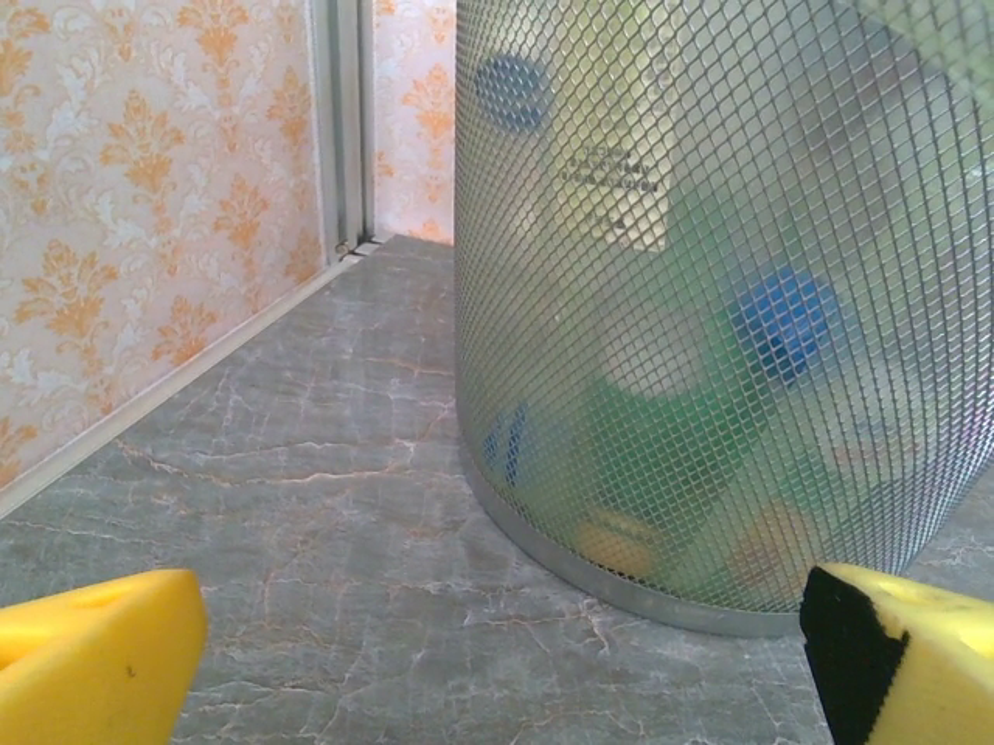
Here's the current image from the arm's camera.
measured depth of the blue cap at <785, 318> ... 13.8 centimetres
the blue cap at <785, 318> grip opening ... 2.0 centimetres
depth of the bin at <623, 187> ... 13.6 centimetres
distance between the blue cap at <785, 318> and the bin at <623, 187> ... 4.7 centimetres
